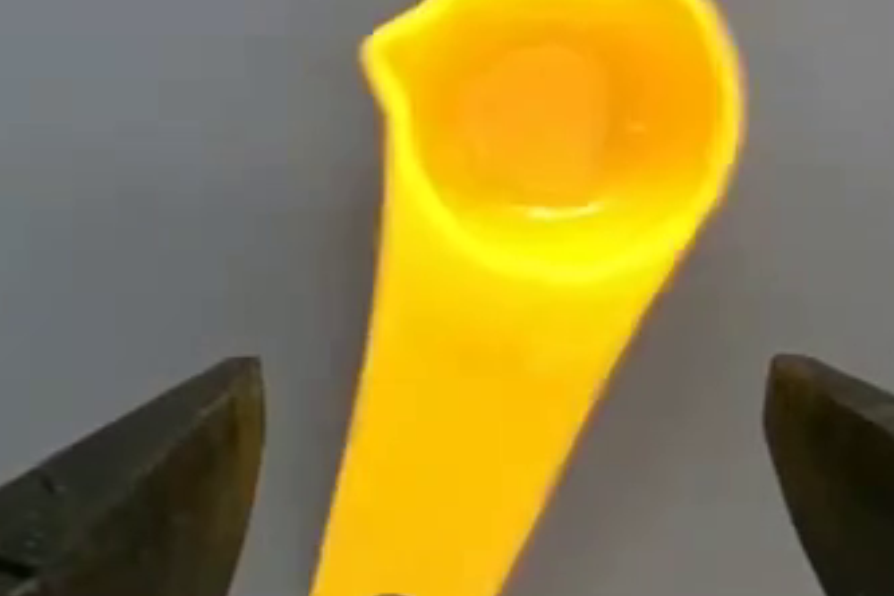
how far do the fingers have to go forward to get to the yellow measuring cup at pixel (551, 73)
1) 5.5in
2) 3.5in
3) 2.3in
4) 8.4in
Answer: 3)
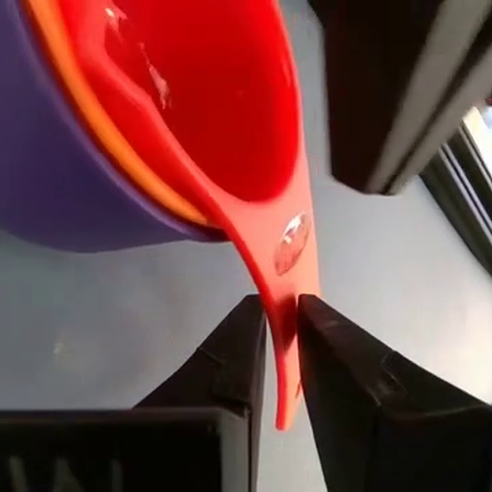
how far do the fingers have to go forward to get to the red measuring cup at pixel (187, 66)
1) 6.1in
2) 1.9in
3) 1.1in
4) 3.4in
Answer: 3)
